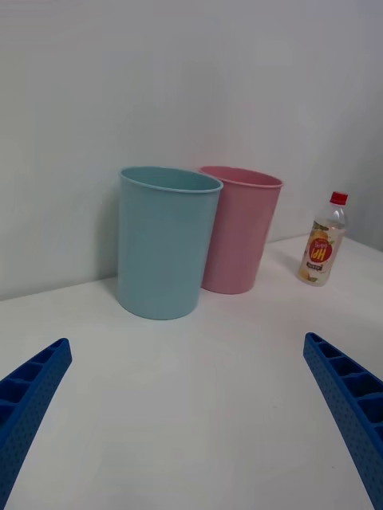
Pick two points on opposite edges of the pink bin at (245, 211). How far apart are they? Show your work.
Real size: about 24.7 cm
Edge pixels: (240, 169), (240, 292)
Apparent size = 292 - 169 = 123 px
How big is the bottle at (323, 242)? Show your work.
Real size: about 20.3 cm
Edge pixels: (310, 284), (340, 192)
Apparent size = sqrt((340 - 310)^2 + (284 - 192)^2) = 97 px
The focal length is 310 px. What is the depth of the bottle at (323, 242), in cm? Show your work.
Distance = focal length * real size / apparent size = 310 * 20.3 / 97 = 64.9 cm
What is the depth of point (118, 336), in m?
0.44
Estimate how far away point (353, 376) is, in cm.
11.3
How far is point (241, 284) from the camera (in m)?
0.59
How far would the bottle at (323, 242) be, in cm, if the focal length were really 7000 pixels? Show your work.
Distance = focal length * real size / apparent size = 7000 * 20.3 / 97 = 1464.9 cm
